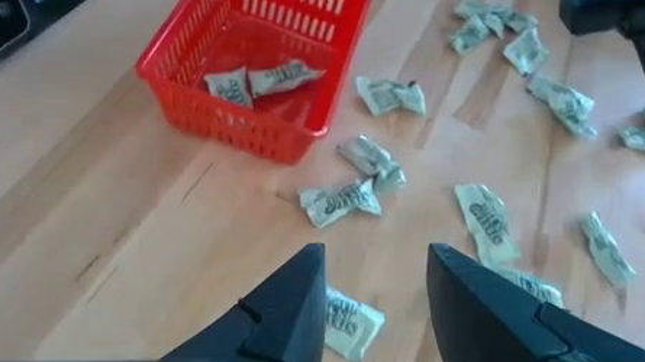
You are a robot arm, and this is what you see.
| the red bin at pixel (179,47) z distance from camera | 30 centimeters |
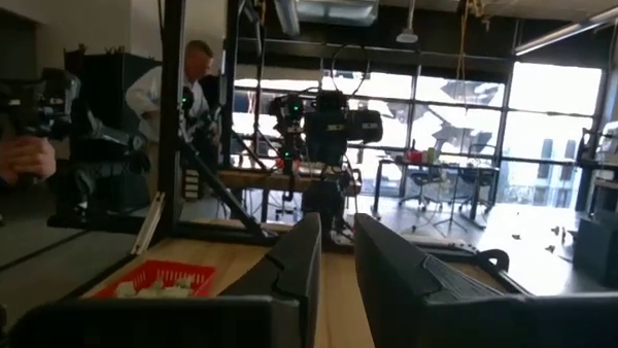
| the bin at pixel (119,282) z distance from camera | 45 centimeters |
